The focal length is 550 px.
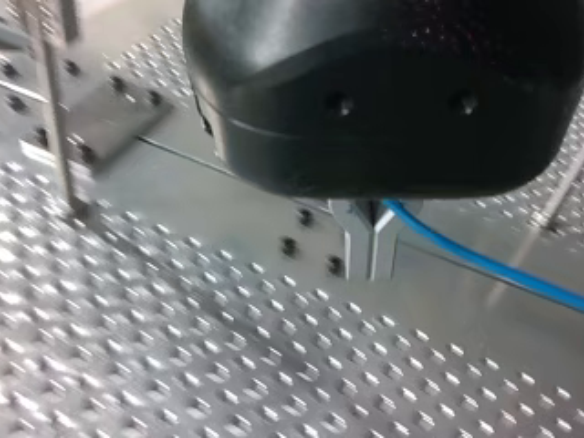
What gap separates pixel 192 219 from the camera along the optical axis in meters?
0.34

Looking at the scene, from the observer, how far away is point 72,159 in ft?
1.18

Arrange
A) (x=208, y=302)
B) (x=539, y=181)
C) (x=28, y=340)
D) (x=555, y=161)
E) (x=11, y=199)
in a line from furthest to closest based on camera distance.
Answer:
(x=555, y=161) > (x=539, y=181) > (x=11, y=199) > (x=208, y=302) > (x=28, y=340)

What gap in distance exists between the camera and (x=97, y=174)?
1.178ft

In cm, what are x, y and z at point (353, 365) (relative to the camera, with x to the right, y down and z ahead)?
(3.2, 7.6, 28.4)

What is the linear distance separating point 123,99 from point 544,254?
318mm

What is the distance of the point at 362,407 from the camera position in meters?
0.27

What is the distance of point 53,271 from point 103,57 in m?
0.23

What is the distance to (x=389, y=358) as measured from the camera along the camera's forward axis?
0.955 ft

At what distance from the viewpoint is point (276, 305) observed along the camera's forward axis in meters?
0.31

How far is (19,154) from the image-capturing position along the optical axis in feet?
1.18

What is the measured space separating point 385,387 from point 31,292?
7.27 inches

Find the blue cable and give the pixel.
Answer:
[553, 294]

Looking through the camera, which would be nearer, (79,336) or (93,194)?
(79,336)

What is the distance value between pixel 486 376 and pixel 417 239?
0.10 metres

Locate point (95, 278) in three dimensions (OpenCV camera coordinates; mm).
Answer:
(-103, 32, 301)

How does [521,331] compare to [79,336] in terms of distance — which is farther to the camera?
[521,331]

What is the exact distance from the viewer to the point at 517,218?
39.7 centimetres
